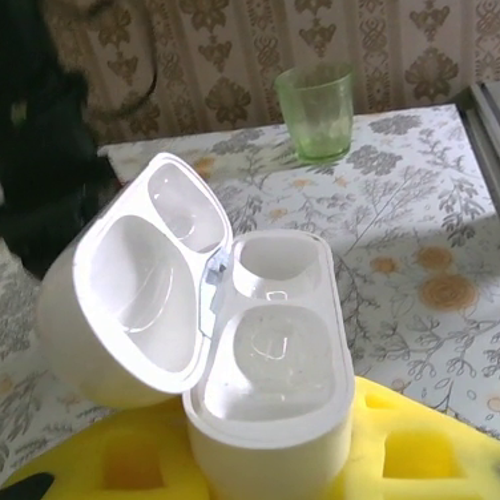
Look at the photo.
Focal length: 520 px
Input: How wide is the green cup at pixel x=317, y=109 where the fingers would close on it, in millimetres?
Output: ~74 millimetres
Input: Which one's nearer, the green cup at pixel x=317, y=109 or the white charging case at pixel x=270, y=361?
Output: the white charging case
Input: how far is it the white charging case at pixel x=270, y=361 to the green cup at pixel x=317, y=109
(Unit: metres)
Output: ~0.486 metres
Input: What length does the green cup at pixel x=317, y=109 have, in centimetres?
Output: ~10.7 centimetres
